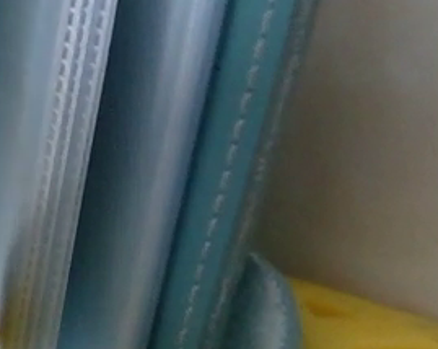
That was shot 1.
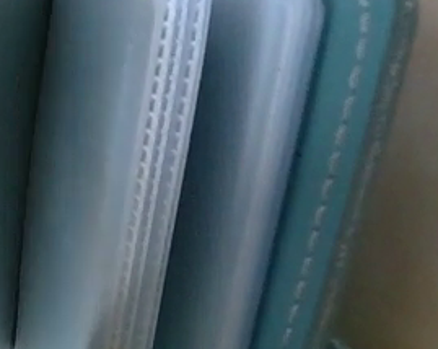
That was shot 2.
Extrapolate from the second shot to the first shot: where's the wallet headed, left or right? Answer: Left.
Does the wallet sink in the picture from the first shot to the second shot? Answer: Yes.
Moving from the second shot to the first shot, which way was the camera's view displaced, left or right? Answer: Right.
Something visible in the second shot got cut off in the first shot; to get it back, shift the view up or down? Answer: Up.
